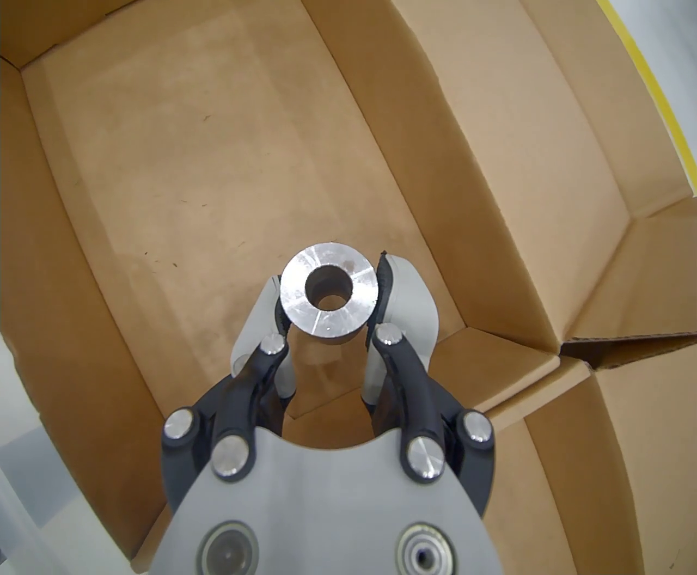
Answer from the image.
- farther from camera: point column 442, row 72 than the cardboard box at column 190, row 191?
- No.
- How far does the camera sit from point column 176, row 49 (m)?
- Approximately 0.16 m.
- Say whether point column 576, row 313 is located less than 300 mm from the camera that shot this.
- Yes.
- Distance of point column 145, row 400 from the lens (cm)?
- Maybe 15 cm.
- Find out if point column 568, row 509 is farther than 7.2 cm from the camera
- Yes.
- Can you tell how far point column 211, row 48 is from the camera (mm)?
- It's 159 mm away.
